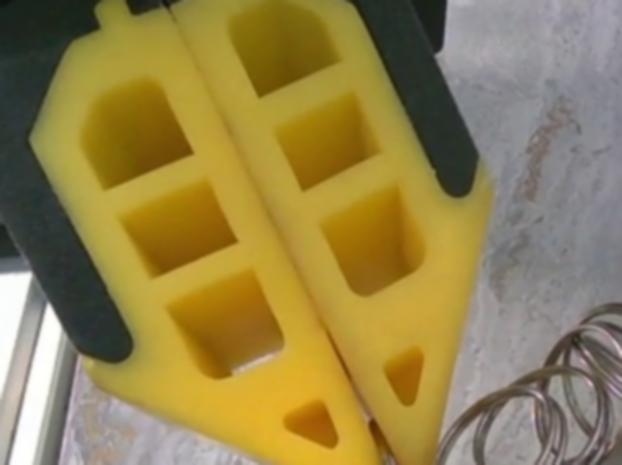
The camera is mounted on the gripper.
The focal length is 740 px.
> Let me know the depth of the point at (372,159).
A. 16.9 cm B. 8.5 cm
B
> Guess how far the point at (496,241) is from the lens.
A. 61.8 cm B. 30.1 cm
B
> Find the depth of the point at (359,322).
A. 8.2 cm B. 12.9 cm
A
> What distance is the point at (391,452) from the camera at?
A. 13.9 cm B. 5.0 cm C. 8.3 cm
C
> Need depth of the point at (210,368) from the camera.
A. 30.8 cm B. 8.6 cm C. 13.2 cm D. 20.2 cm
B
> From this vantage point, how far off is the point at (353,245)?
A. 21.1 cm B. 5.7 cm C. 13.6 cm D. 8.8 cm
D
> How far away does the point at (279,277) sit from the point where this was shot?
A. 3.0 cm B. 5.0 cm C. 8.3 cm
C
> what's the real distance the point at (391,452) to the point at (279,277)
2.4 cm
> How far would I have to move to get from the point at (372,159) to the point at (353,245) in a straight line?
1.1 cm
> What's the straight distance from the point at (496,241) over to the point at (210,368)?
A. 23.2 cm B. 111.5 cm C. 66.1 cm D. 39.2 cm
A
